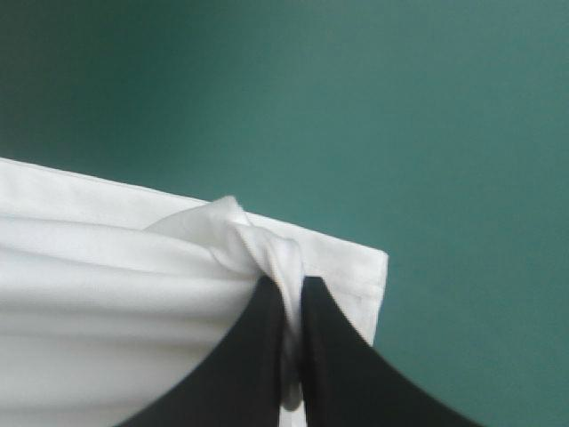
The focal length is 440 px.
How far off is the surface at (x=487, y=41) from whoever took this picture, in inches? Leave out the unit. 9.9
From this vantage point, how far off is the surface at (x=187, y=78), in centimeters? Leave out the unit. 21.9
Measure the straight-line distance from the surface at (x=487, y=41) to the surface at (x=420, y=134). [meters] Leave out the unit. 0.074
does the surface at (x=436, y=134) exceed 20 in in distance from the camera No.
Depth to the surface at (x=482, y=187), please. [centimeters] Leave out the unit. 22.7
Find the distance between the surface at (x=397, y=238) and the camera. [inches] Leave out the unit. 8.4
